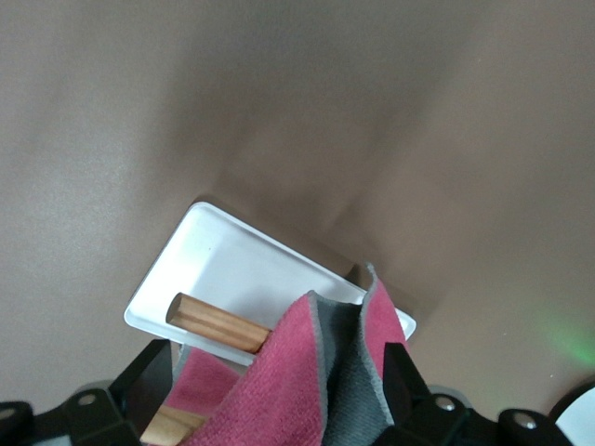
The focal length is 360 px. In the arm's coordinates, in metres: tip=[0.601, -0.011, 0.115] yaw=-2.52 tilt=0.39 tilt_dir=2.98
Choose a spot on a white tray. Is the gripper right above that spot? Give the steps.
White tray: at (231, 269)
Where the gripper would land: (277, 361)
Gap right in the image: about -0.008 m
Gap up in the image: about -0.008 m (as if seen from straight overhead; perspective puts the point's pixel above the landing spot)
Image right, in the arm's axes = (cos(yaw), sin(yaw)) = (cos(-2.52), sin(-2.52)) = (-0.813, -0.582)
Image up, in the arm's axes = (-sin(yaw), cos(yaw)) = (0.582, -0.813)
Move = gap right * image right + gap up * image up = -0.008 * (-0.813, -0.582) + (-0.008) * (0.582, -0.813) = (0.002, 0.011) m
New position = tip + move = (0.601, -0.011) + (0.002, 0.011) = (0.603, 0.000) m
Distance to move = sqrt(0.002^2 + 0.011^2) = 0.011 m
Lined up (within 0.02 m)? 0.011 < 0.02, so yes
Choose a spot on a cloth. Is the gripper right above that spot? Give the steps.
Cloth: at (307, 372)
Where the gripper would land: (277, 361)
Gap right in the image: about 0.014 m
Gap up in the image: about -0.008 m
Image right, in the arm's axes = (cos(yaw), sin(yaw)) = (cos(-2.52), sin(-2.52)) = (-0.813, -0.582)
Image up, in the arm's axes = (-sin(yaw), cos(yaw)) = (0.582, -0.813)
Move = gap right * image right + gap up * image up = 0.014 * (-0.813, -0.582) + (-0.008) * (0.582, -0.813) = (-0.016, -0.002) m
New position = tip + move = (0.601, -0.011) + (-0.016, -0.002) = (0.585, -0.013) m
Distance to move = sqrt((-0.016)^2 + (-0.002)^2) = 0.016 m
Lined up (within 0.02 m)? 0.016 < 0.02, so yes
